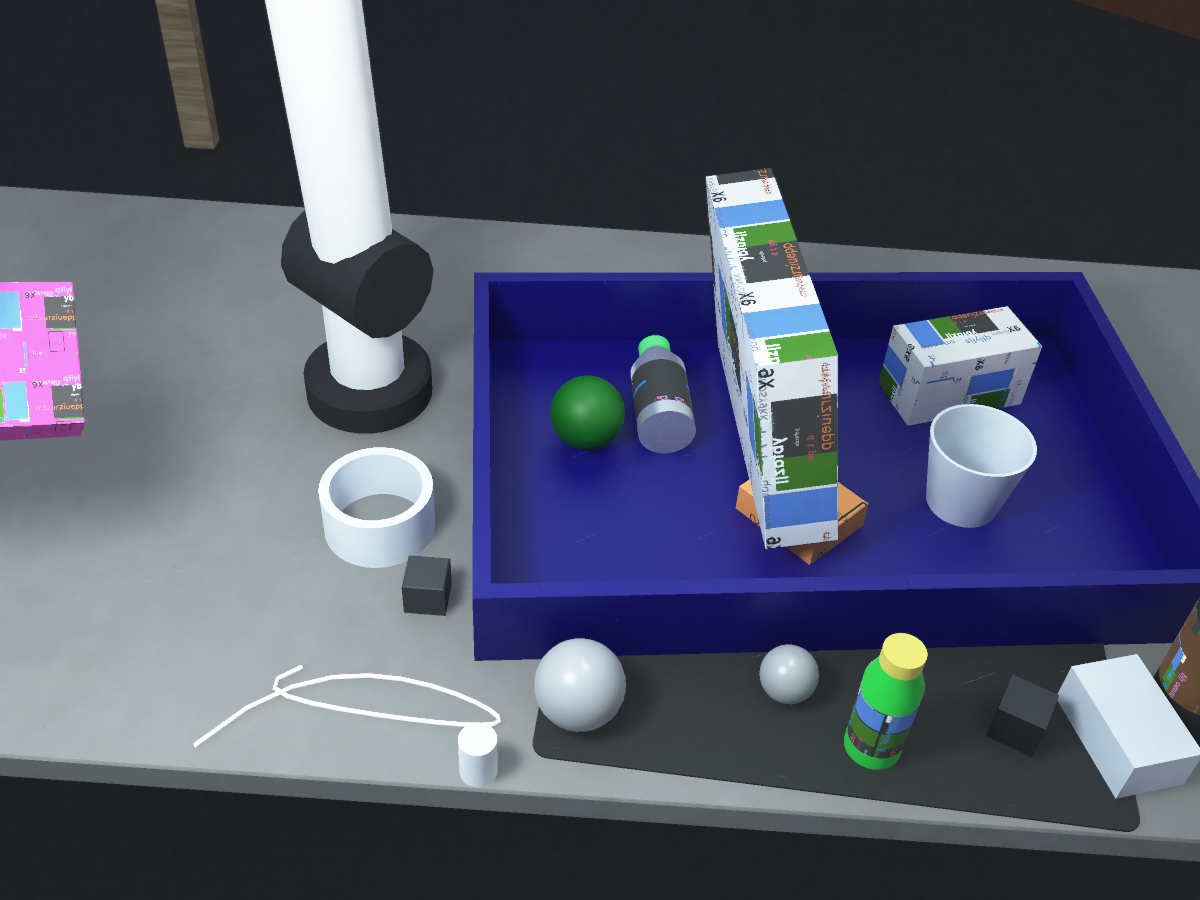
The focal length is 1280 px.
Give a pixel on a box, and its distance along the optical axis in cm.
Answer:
(958, 363), 116.1 cm

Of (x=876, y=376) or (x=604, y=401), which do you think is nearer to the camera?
(x=604, y=401)

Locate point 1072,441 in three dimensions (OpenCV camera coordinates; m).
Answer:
(0.441, -0.008, 1.197)

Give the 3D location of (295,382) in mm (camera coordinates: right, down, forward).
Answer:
(-287, -64, 1209)

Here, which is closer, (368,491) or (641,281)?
(368,491)

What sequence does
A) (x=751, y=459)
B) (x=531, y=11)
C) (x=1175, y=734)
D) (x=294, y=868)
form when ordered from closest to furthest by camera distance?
(x=1175, y=734) → (x=751, y=459) → (x=294, y=868) → (x=531, y=11)

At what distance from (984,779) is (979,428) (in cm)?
32.5

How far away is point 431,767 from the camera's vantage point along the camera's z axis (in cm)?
91.7

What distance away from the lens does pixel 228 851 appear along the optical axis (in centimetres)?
155.9

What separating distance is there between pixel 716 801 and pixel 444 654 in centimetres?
23.7

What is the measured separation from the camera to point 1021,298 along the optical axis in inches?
50.04

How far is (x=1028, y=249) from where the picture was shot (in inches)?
101.48

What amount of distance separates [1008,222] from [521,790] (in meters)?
2.082

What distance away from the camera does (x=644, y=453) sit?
1.157 metres

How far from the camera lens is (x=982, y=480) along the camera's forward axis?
1053 mm

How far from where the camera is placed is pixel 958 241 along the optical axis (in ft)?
8.485

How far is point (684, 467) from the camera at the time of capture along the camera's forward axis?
114.7 cm

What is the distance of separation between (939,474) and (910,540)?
0.062 meters
